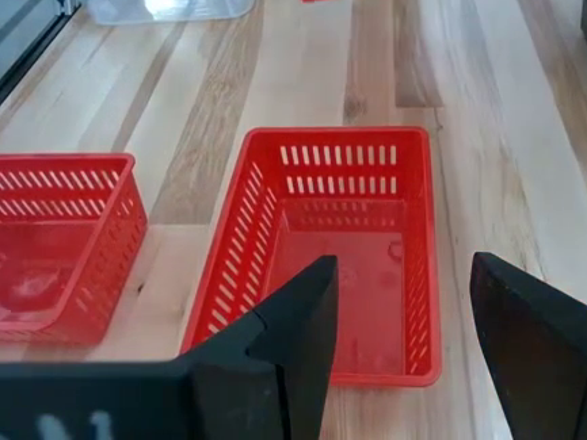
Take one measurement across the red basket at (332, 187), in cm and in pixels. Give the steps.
Physical size ≈ 11.2 cm
Edge pixels: (209, 257), (434, 257)
Apparent size = 434 - 209 = 225 px
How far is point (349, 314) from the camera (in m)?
0.255
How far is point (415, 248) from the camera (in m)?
0.244
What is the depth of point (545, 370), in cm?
7.2
